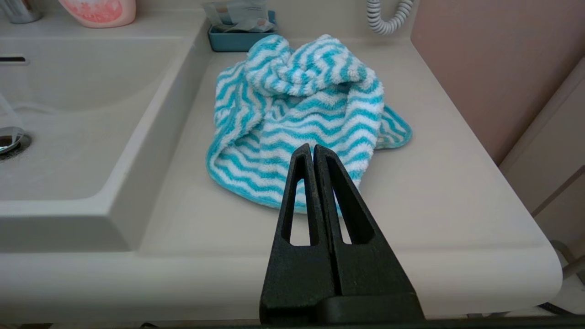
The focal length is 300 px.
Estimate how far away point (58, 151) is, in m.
0.420
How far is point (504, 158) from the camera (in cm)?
68.0
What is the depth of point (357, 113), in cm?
30.3
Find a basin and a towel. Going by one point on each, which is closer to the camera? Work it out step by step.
Basin: at (98, 90), depth ≈ 45.8 cm
Towel: at (299, 96), depth ≈ 33.7 cm
Depths: 33.7 < 45.8
Closer: towel
